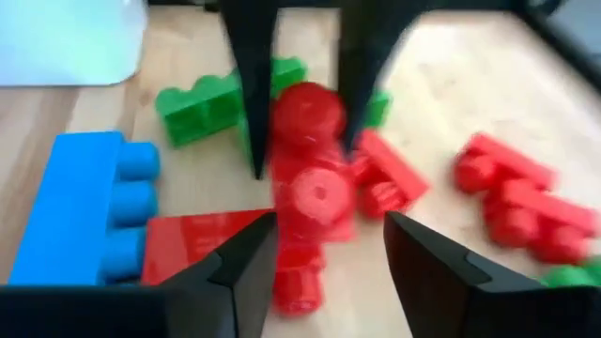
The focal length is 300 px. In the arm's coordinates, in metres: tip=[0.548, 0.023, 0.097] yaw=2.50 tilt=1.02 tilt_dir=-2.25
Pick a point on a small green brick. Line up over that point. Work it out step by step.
Small green brick: pixel (201, 111)
Spot straight below the gripper: (331, 221)
Offset right in the image: about -0.082 m
Offset up in the image: about 0.121 m
Image right, in the arm's axes = (cos(yaw), sin(yaw)) = (cos(2.50), sin(2.50)) = (-0.801, 0.598)
Image up, in the arm's axes = (-sin(yaw), cos(yaw)) = (-0.598, -0.801)
Move = offset right * image right + offset up * image up = -0.082 * (-0.801, 0.598) + 0.121 * (-0.598, -0.801) = (-0.007, -0.146) m
New position = tip + move = (0.548, 0.023) + (-0.007, -0.146) = (0.541, -0.123) m
Distance to move = sqrt((-0.007)^2 + (-0.146)^2) = 0.146 m
Lined up before moving (within 0.02 m)? 0.146 >= 0.02, so no
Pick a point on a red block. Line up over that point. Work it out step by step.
Red block: pixel (395, 186)
Spot straight below the gripper: (331, 221)
Offset right in the image: about 0.057 m
Offset up in the image: about 0.065 m
Image right, in the arm's axes = (cos(yaw), sin(yaw)) = (cos(2.50), sin(2.50)) = (-0.801, 0.598)
Image up, in the arm's axes = (-sin(yaw), cos(yaw)) = (-0.598, -0.801)
Move = offset right * image right + offset up * image up = 0.057 * (-0.801, 0.598) + 0.065 * (-0.598, -0.801) = (-0.085, -0.018) m
New position = tip + move = (0.548, 0.023) + (-0.085, -0.018) = (0.463, 0.005) m
Distance to move = sqrt((-0.085)^2 + (-0.018)^2) = 0.087 m
Lined up before moving (within 0.02 m)? 0.087 >= 0.02, so no
